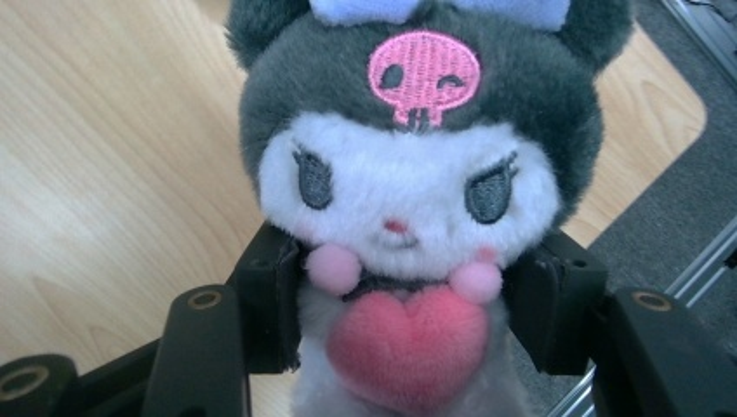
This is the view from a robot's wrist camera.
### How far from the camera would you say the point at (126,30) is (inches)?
11.3 inches

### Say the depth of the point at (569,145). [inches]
2.7 inches

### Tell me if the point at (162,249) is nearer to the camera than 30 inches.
yep

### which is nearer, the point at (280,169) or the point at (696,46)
the point at (280,169)

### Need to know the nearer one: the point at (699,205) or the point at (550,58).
the point at (550,58)

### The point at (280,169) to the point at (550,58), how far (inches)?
2.0 inches

